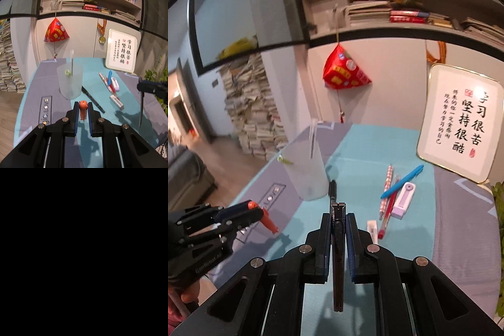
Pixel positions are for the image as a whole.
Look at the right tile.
Question: I'd like to know how much farther the table seen at (390, 145) is than the utility knife seen at (338, 248) from where the camera is. Give it in cm. Answer in a sentence.
Answer: The table seen at (390, 145) sits 30.0 cm further back.

Question: Could you check if the frosted cup seen at (306, 176) is closer to the camera than 14 cm? Reply YES or NO.
Answer: NO

Question: Is the framed board seen at (462, 124) less than 40 cm out from the lens? Reply YES or NO.
Answer: YES

Question: Find the real distance, not the image one, between the frosted cup seen at (306, 176) and the utility knife seen at (338, 248). Give it in cm. Tell me briefly.
Answer: Looks like 17.7 cm.

